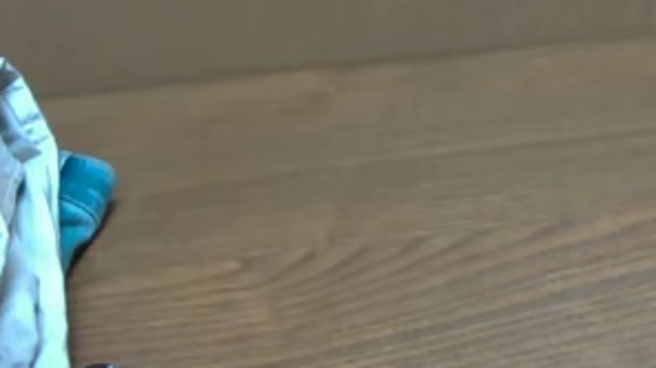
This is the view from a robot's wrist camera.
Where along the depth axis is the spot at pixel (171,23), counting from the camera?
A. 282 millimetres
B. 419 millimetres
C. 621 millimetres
C

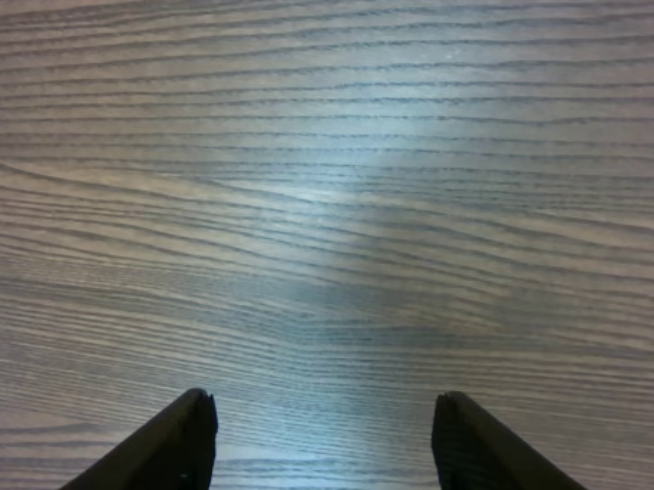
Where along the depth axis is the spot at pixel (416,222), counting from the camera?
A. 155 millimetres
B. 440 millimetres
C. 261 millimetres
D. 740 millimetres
C

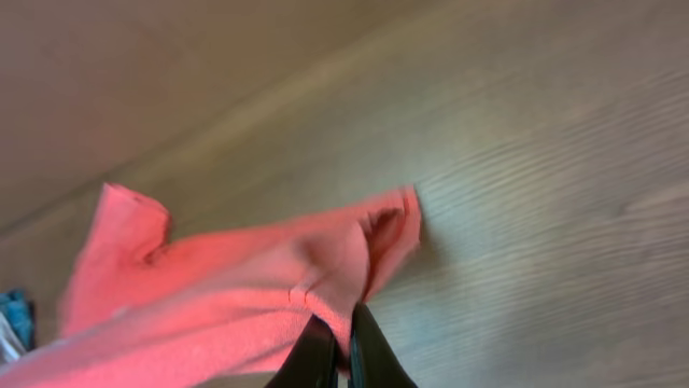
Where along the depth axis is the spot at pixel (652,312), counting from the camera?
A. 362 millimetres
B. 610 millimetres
A

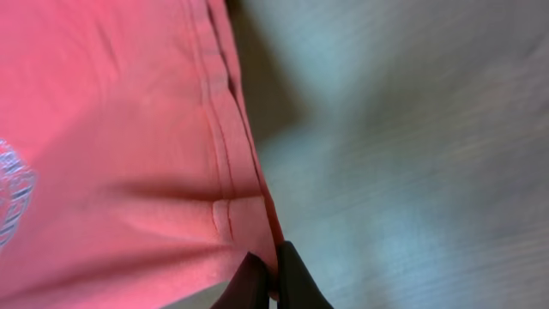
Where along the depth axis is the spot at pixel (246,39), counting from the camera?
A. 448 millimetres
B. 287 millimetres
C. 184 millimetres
B

